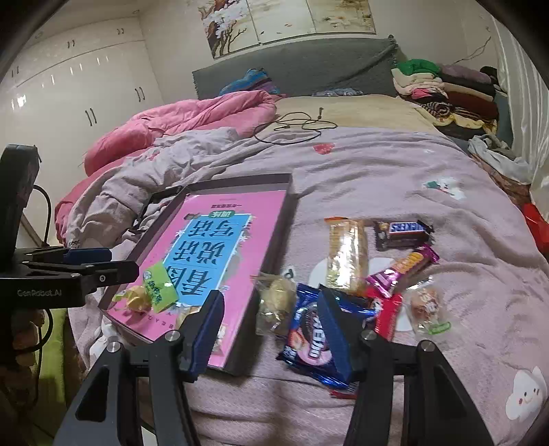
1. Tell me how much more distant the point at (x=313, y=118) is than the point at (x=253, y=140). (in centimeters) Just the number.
21.4
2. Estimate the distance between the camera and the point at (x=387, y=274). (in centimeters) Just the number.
18.7
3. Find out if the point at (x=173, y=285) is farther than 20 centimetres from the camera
yep
